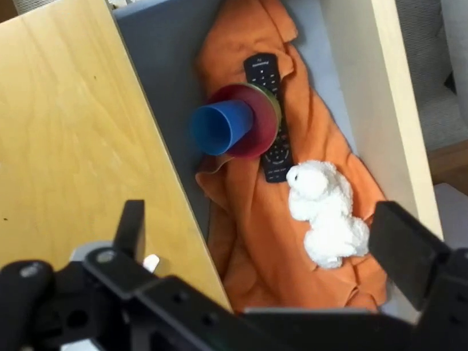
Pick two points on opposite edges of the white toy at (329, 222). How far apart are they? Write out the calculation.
Physical size ≈ 15.9 cm
Opposite edges: (304, 162), (344, 256)
Size in pixels = √((344 - 304)² + (256 - 162)²) = 102 px
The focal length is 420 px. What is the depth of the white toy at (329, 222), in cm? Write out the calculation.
Distance from the camera = focal length · physical size / size in pixels = 420 · 15.9 / 102 = 65.5 cm
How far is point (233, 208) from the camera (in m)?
0.741
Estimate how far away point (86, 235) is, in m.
0.531
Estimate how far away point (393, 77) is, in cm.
52.0
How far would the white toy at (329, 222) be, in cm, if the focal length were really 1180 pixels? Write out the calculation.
Distance from the camera = focal length · physical size / size in pixels = 1180 · 15.9 / 102 = 183.9 cm
